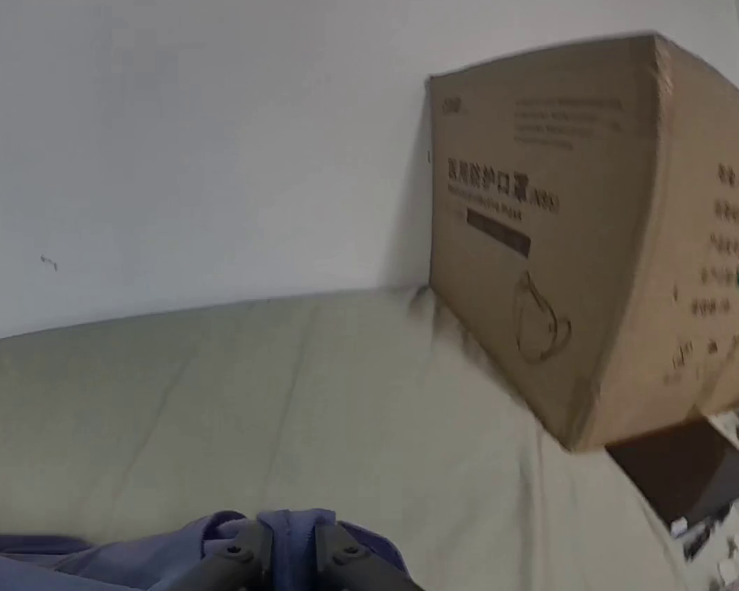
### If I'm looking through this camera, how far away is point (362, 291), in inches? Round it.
The z-distance from the camera to point (362, 291) is 37 inches.

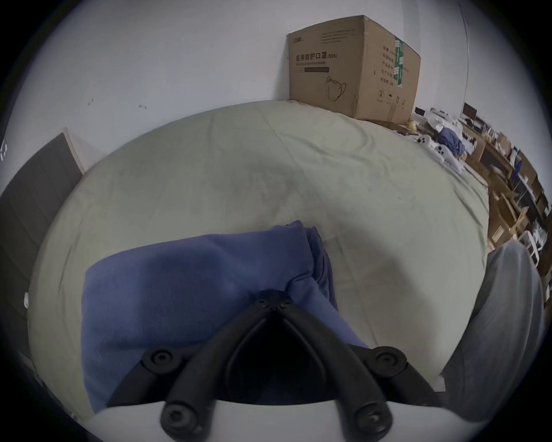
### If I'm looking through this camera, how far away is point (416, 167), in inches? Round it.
The z-distance from the camera to point (416, 167) is 11 inches.

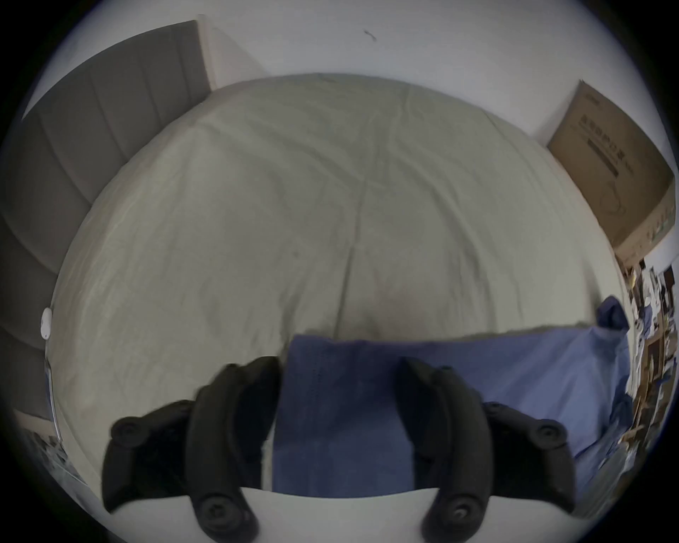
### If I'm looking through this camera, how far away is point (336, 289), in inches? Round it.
The z-distance from the camera to point (336, 289) is 5 inches.

